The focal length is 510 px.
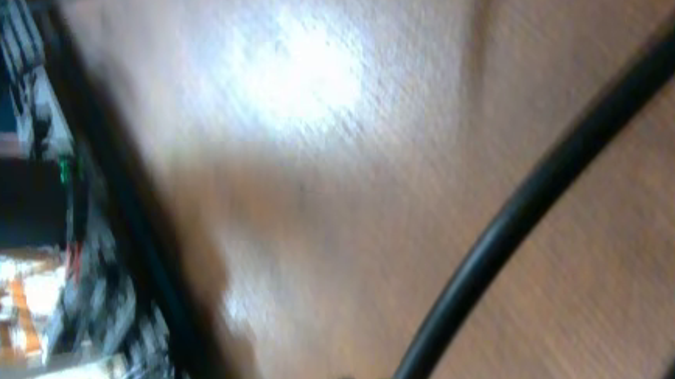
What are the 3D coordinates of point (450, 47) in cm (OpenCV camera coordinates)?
(3.9, -4.8, 17.2)

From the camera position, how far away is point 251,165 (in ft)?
0.814

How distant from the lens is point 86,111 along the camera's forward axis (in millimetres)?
362

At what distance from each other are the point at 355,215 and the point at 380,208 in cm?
1.3

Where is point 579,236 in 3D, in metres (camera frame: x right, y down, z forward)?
(0.070, 0.014, 0.141)

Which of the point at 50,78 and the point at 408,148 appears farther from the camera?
the point at 50,78

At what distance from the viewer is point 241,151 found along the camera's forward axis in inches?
10.00

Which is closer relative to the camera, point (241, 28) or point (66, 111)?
point (241, 28)

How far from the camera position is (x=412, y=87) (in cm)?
18.3

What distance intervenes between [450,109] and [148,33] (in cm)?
22.3

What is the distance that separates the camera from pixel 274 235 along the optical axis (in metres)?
0.236

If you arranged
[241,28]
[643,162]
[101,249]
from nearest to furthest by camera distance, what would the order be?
1. [643,162]
2. [241,28]
3. [101,249]

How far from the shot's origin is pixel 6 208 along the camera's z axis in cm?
27.6

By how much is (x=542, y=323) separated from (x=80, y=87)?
0.356 meters

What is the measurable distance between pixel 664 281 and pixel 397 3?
0.421 ft

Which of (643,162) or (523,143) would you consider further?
(523,143)

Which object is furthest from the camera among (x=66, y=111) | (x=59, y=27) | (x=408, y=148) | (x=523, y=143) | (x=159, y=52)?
(x=59, y=27)

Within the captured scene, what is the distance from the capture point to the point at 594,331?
0.137m

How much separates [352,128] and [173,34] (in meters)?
0.152

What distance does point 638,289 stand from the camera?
0.424 feet

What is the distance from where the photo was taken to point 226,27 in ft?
0.865

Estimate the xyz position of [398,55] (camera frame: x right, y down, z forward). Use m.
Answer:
(0.023, -0.049, 0.188)

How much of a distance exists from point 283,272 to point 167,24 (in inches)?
6.67
